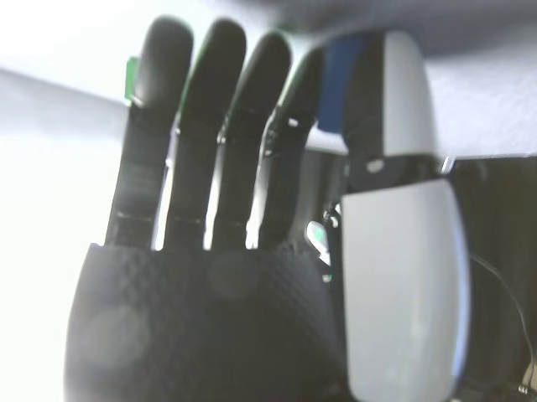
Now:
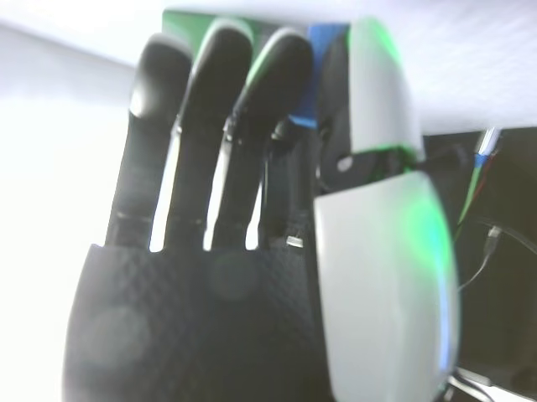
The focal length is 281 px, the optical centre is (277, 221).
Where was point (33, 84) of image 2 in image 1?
[0, 119]
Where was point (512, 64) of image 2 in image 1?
[445, 109]
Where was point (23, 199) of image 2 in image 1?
out of view
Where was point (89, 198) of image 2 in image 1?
[56, 232]
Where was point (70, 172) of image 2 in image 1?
[37, 206]
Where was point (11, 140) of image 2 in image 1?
out of view
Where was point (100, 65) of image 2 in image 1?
[70, 100]
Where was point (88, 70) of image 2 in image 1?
[58, 105]
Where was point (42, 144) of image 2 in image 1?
[7, 178]
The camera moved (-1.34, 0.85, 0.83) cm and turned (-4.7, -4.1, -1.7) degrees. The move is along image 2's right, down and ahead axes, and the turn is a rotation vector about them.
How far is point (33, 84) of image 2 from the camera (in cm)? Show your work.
Same point in image 1: (0, 119)
Lens distortion: too large to triangulate
Depth by eye ≈ 38.7 cm
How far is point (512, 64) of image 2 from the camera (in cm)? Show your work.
Same point in image 1: (445, 109)
Lens distortion: too large to triangulate
Depth by eye ≈ 16.5 cm
